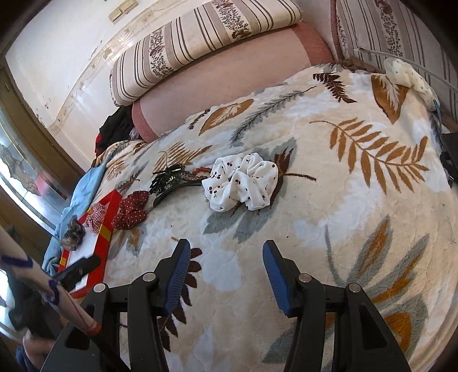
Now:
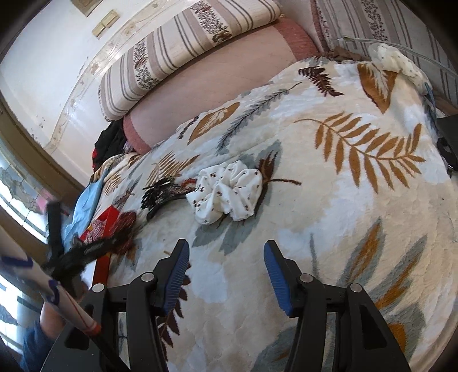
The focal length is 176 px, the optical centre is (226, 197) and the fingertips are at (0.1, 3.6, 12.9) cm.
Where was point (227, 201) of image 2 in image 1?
[245, 189]
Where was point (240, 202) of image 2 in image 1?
[258, 191]
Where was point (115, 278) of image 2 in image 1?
[115, 263]
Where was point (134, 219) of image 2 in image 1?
[139, 204]
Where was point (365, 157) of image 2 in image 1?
[375, 161]
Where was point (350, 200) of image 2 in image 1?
[361, 198]
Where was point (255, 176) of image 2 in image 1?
[272, 169]
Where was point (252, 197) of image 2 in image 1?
[269, 188]
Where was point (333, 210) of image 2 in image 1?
[346, 205]
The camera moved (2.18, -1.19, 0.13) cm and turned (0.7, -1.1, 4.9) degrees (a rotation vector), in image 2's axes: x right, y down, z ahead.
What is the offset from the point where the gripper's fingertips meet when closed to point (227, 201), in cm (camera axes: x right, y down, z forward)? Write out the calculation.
Same point in image 1: (245, 189)
Lens distortion: small
Corrected for the turn = (245, 189) rotated by (-0.7, 1.1, -4.9) degrees = (248, 189)
Shift in x = 248 - 227 = 21 px
Pixels from centre = 248 - 226 = 22 px
Depth = (focal length * move right - pixels from centre * move ahead) / shift = (176 * 2.18 - 22 * 0.13) / 21 = (383.68 - 2.86) / 21 = 380.82 / 21 = 18.1 cm
Right of the camera = (x - centre x) * depth / focal length = (227 - 226) * 18.1 / 176 = 0.1 cm
Down from the camera = (y - centre y) * depth / focal length = (201 - 197) * 18.1 / 176 = 0.4 cm
From the fingertips = (right, down, depth) - fingertips = (0.1, 0.4, 18.1) - (0.1, 3.6, 12.9) = (0.0, -3.2, 5.2) cm
Would closing now pinch that exact spot? no
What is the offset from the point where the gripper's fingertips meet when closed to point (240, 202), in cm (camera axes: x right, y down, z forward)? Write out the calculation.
Same point in image 1: (258, 191)
Lens distortion: small
Corrected for the turn = (258, 191) rotated by (-0.7, 1.1, -4.9) degrees = (261, 190)
Shift in x = 261 - 240 = 21 px
Pixels from centre = 261 - 226 = 35 px
Depth = (focal length * move right - pixels from centre * move ahead) / shift = (176 * 2.18 - 35 * 0.13) / 21 = (383.68 - 4.55) / 21 = 379.13 / 21 = 18.1 cm
Right of the camera = (x - centre x) * depth / focal length = (240 - 226) * 18.1 / 176 = 1.4 cm
Down from the camera = (y - centre y) * depth / focal length = (202 - 197) * 18.1 / 176 = 0.5 cm
From the fingertips = (right, down, depth) - fingertips = (1.4, 0.5, 18.1) - (0.1, 3.6, 12.9) = (1.3, -3.1, 5.2) cm
Would closing now pinch that exact spot? no
